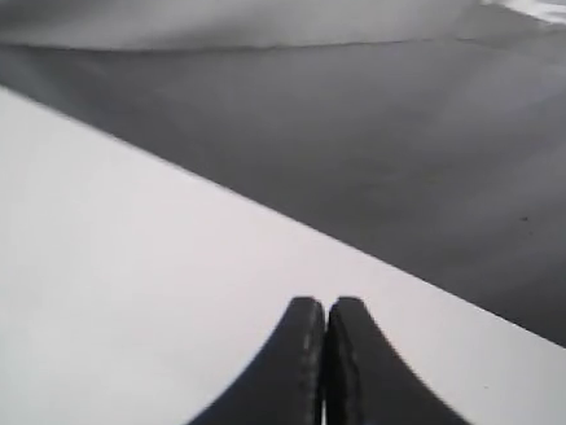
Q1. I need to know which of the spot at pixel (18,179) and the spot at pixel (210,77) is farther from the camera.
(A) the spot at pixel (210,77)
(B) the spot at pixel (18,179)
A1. A

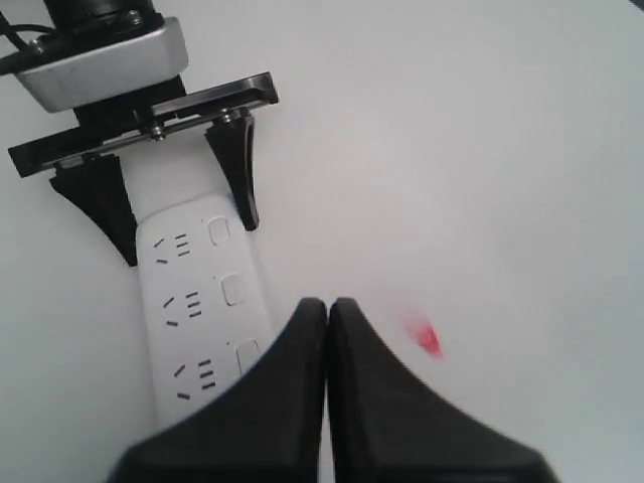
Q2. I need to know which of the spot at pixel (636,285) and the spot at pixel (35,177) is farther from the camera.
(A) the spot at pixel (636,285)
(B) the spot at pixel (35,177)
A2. B

